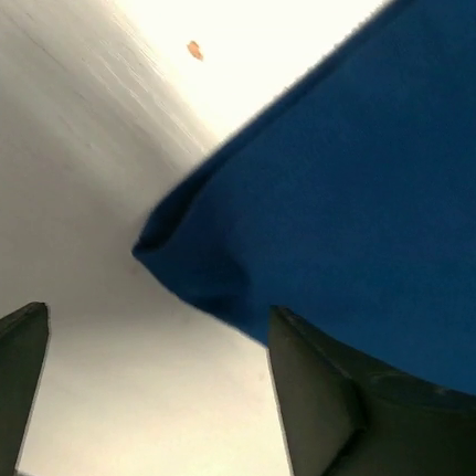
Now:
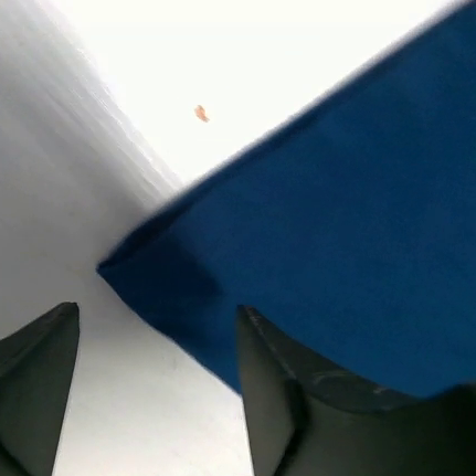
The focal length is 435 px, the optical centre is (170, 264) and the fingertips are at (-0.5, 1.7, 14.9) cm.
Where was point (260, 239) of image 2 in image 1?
[286, 200]
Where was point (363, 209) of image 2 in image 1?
[400, 160]
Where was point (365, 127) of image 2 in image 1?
[393, 67]
